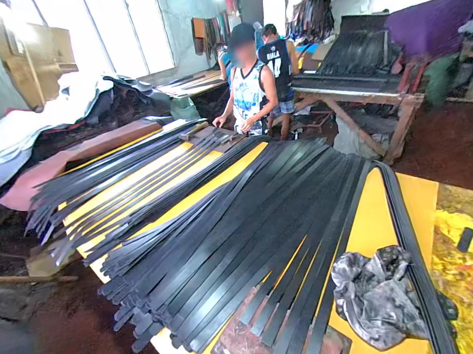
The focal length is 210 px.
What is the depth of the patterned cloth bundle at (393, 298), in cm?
63.8
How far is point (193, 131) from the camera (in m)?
1.73
